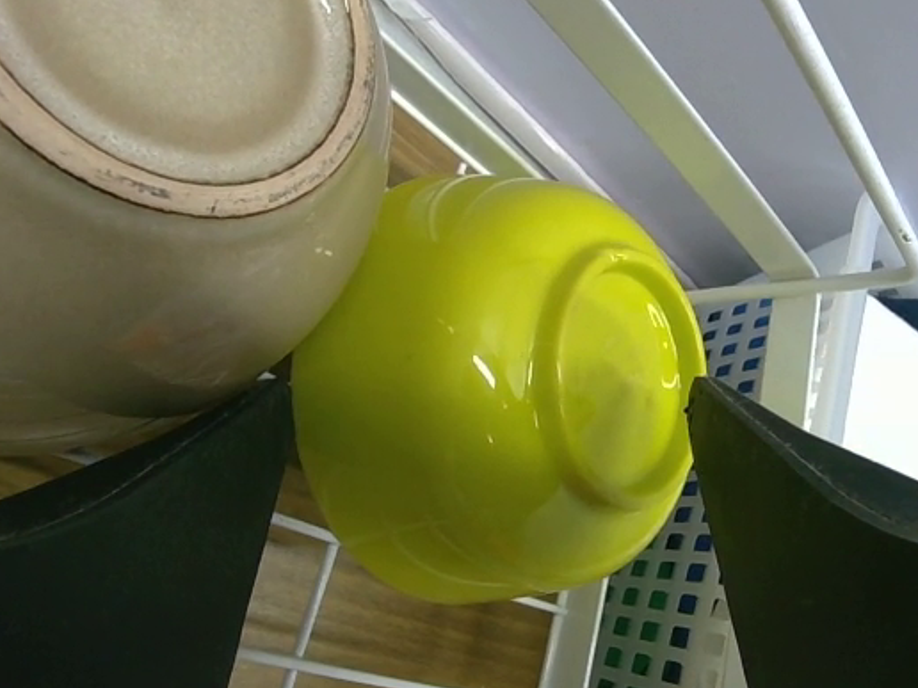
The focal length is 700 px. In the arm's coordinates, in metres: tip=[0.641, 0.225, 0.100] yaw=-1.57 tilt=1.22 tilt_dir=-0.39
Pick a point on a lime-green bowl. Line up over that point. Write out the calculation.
Lime-green bowl: at (504, 360)
Where the gripper would land: (486, 394)
Offset right in the picture ≈ -0.009 m (measured in the arm's xy plane; from this camera angle, the point appears right of the landing spot)
Offset up in the picture ≈ 0.006 m
Picture right, in the arm's axes = (cos(yaw), sin(yaw)) = (cos(-1.57), sin(-1.57)) = (0.001, -1.000)
Picture up, in the arm's axes = (-sin(yaw), cos(yaw)) = (1.000, 0.001)
Move = offset right * picture right + offset up * picture up = -0.009 * (0.001, -1.000) + 0.006 * (1.000, 0.001) = (0.006, 0.009) m
New position = tip + move = (0.641, 0.225) + (0.006, 0.009) = (0.647, 0.234) m
Distance to move = sqrt(0.006^2 + 0.009^2) = 0.011 m
Already lined up (within 0.02 m)? 0.011 < 0.02, so yes
